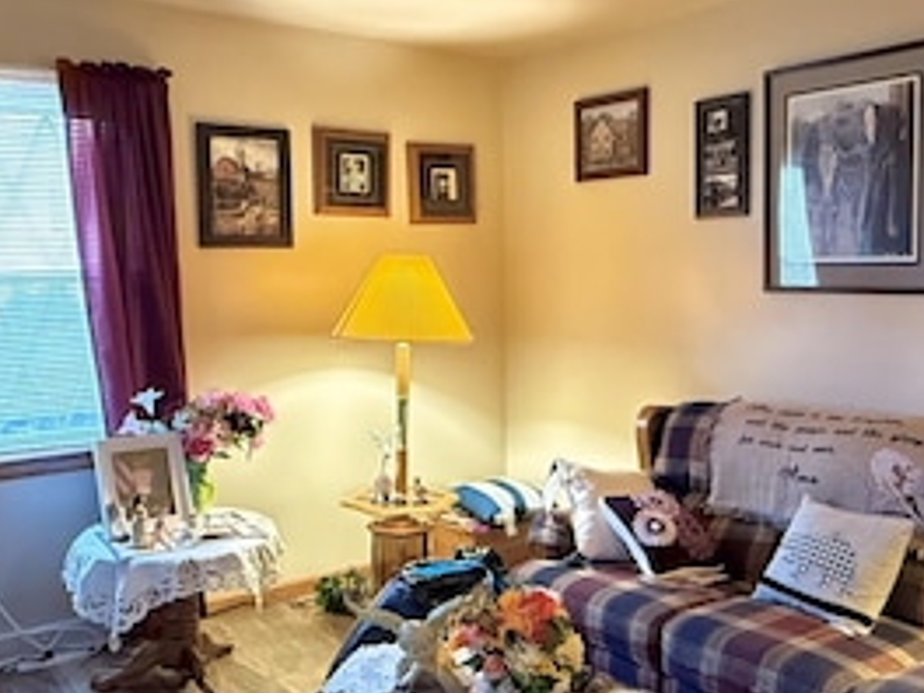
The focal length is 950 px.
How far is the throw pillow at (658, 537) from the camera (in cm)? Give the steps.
Opposite edges: (612, 530), (709, 531)
Physical size ≈ 32.5 cm
Size in the image = √((709 - 612)² + (531 - 530)²) = 97 px
Depth = focal length · physical size / size in the image = 950 · 32.5 / 97 = 318.3 cm
